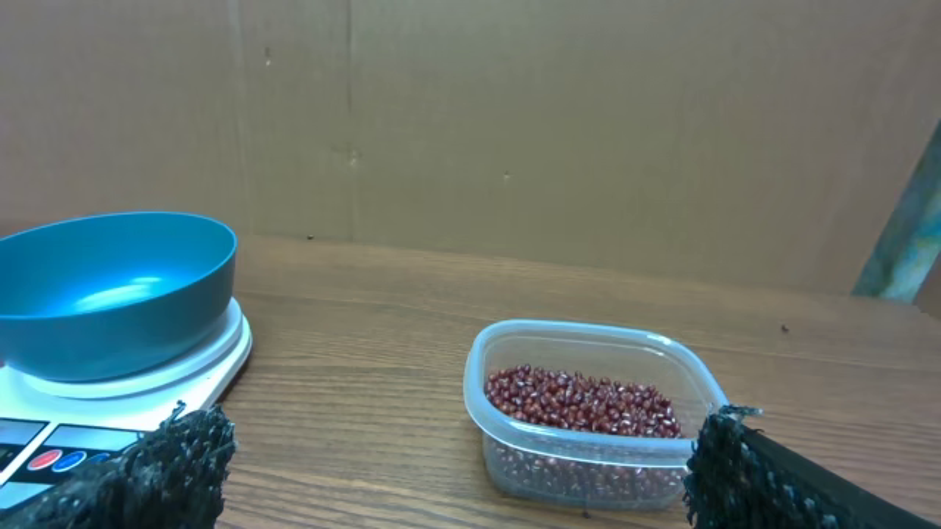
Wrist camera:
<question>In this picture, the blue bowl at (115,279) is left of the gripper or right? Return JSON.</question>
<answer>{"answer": "left"}</answer>
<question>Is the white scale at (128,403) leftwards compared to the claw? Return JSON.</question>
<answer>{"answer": true}</answer>
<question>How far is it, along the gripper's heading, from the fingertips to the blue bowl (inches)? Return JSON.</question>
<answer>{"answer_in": 11.1}</answer>
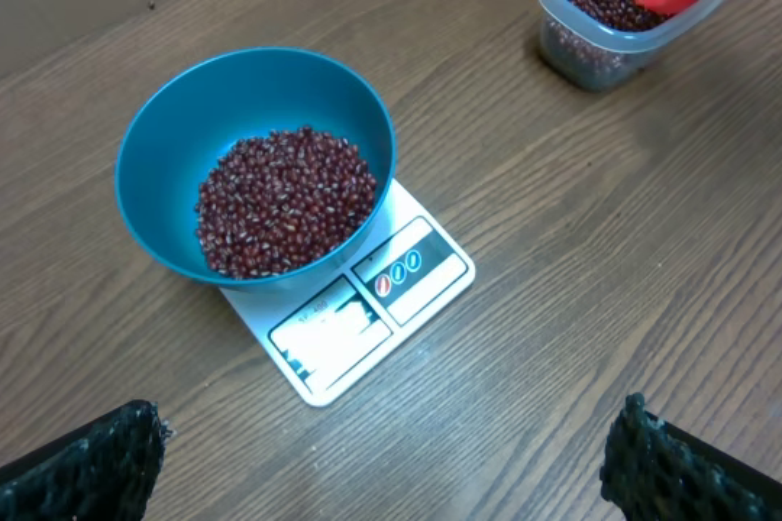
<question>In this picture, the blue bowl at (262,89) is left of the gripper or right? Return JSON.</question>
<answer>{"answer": "left"}</answer>
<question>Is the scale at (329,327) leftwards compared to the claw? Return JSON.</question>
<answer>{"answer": true}</answer>
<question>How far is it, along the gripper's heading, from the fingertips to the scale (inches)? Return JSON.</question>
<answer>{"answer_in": 7.8}</answer>
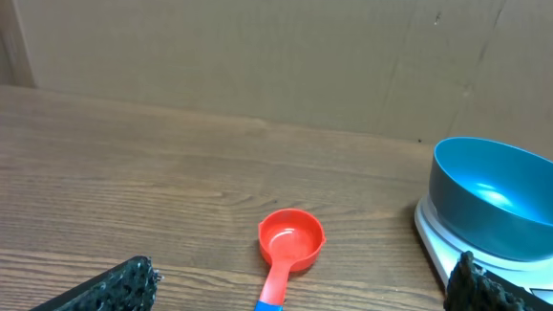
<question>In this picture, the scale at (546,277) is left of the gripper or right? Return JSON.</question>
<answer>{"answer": "right"}</answer>
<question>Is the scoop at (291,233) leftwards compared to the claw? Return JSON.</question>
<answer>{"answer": true}</answer>
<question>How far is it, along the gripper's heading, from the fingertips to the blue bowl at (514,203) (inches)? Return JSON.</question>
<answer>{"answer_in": 10.0}</answer>
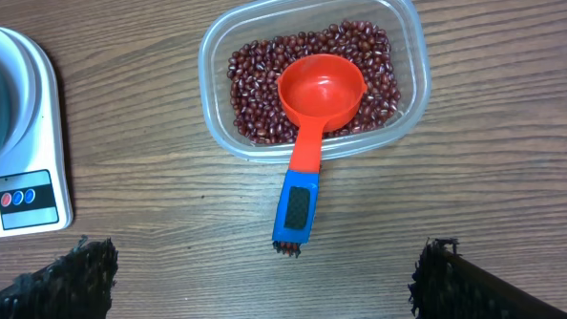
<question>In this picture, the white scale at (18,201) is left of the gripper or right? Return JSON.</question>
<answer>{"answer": "left"}</answer>
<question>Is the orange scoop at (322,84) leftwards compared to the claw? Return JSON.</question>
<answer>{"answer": false}</answer>
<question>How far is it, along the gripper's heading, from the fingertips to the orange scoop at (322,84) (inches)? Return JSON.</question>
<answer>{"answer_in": 7.3}</answer>
